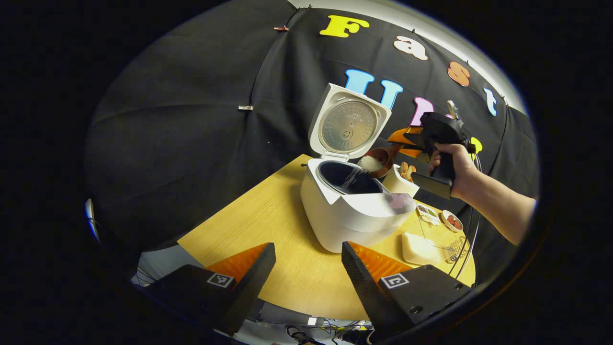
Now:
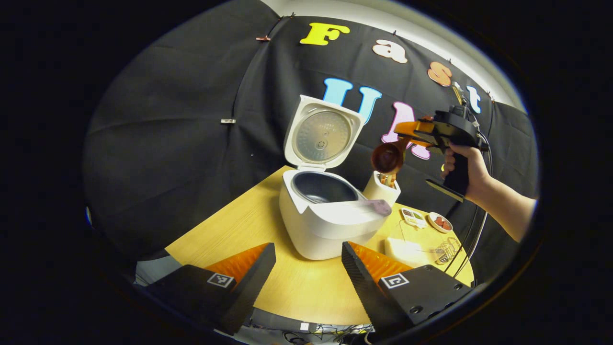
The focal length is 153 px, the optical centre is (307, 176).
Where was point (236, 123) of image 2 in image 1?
[254, 110]
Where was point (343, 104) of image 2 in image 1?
[366, 96]
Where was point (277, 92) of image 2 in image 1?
[297, 80]
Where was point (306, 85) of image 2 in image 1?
[327, 75]
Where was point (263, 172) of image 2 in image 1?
[280, 160]
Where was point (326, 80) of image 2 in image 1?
[348, 71]
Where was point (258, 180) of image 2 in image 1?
[276, 169]
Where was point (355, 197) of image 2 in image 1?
[379, 190]
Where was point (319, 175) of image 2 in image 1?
[343, 165]
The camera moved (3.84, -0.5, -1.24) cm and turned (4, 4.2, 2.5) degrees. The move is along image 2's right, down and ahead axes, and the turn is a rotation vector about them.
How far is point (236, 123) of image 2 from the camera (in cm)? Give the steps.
Same point in image 1: (254, 110)
Lens distortion: too large to triangulate
Depth by eye: about 80.5 cm
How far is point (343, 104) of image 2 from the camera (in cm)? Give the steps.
Same point in image 1: (366, 96)
Lens distortion: too large to triangulate
Depth by eye: about 74.8 cm
